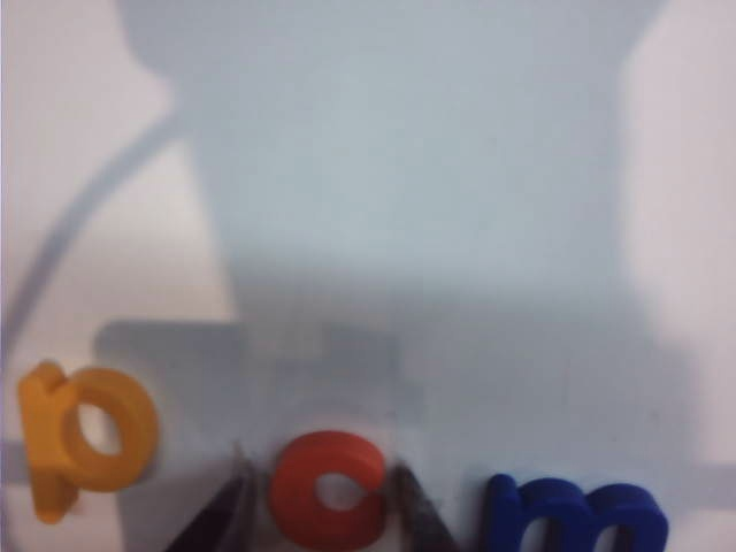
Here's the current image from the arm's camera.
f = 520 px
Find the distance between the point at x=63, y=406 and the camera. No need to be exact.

95 millimetres

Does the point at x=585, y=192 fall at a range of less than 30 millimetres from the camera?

no

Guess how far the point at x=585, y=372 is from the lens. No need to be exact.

93 millimetres

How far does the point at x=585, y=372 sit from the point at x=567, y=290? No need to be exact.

16 millimetres

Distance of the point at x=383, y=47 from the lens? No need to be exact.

78 millimetres

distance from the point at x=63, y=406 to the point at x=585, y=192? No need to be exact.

98 millimetres

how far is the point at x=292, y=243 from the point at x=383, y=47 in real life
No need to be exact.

34 millimetres

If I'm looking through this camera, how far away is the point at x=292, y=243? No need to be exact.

88 millimetres

